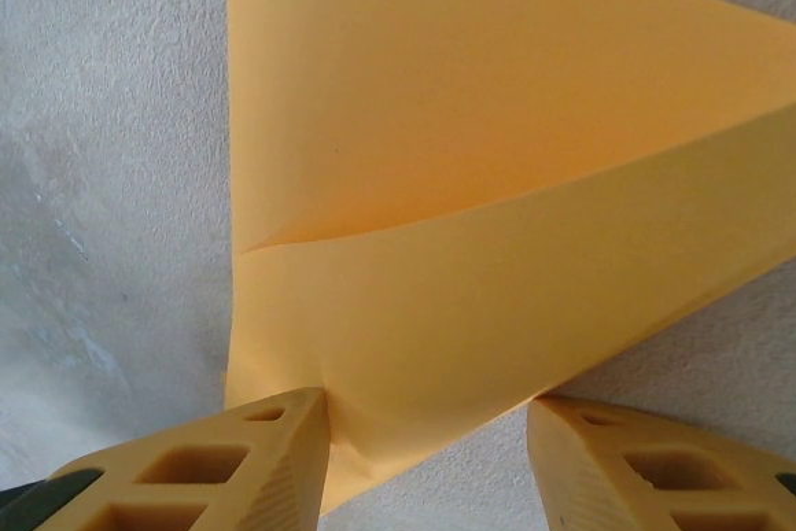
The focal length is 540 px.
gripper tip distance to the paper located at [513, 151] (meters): 0.051
